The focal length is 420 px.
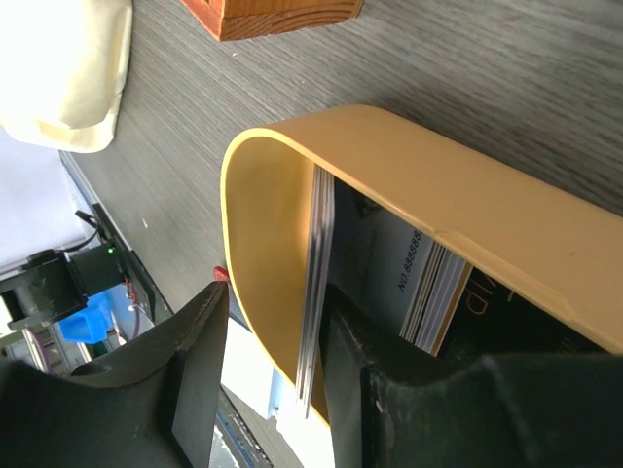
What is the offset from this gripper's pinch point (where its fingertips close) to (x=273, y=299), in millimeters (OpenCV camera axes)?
(-2, 7, 26)

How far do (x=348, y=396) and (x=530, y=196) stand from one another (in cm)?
5.6

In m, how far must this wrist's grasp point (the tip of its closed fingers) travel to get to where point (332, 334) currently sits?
0.047

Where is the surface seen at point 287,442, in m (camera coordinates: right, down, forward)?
(-0.019, 0.163, 0.326)

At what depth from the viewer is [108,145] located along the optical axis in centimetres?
43.4

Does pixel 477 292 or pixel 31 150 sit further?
pixel 31 150

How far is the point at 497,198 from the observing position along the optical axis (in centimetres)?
9.0

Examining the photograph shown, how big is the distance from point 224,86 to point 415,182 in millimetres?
143

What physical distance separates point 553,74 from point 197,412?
10.7cm

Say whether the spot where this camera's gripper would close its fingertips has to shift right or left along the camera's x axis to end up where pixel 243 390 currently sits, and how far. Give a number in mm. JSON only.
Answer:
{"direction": "left", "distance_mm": 37}

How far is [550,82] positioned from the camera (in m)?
0.096

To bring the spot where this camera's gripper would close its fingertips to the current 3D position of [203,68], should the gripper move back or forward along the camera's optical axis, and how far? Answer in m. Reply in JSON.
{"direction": "forward", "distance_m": 0.066}

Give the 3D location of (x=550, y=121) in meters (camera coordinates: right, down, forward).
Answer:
(0.054, -0.025, 0.099)

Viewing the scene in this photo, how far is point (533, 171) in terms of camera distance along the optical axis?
10.6 cm

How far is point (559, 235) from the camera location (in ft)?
0.266

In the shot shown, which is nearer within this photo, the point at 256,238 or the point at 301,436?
the point at 256,238

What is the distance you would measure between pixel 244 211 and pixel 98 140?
1.074 feet

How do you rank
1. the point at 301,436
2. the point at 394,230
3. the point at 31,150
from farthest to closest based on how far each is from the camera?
the point at 31,150
the point at 301,436
the point at 394,230

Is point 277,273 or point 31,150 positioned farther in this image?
point 31,150

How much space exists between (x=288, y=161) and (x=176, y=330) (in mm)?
74

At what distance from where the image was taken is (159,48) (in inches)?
9.76

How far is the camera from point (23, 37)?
0.248m

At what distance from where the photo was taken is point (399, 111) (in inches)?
5.12

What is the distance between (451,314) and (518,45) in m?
0.067

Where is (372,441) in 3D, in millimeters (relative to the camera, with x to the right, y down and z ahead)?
(9, 32, 65)

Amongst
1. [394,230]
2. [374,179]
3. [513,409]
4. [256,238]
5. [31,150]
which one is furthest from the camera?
[31,150]

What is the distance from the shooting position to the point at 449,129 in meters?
0.120
